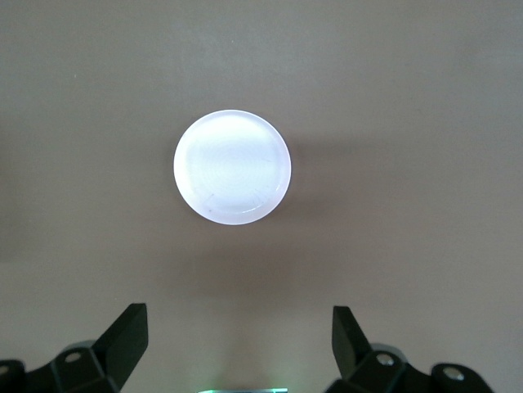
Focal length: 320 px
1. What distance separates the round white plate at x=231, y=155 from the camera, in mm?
Roughly 506mm
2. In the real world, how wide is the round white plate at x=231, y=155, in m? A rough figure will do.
Roughly 0.19m
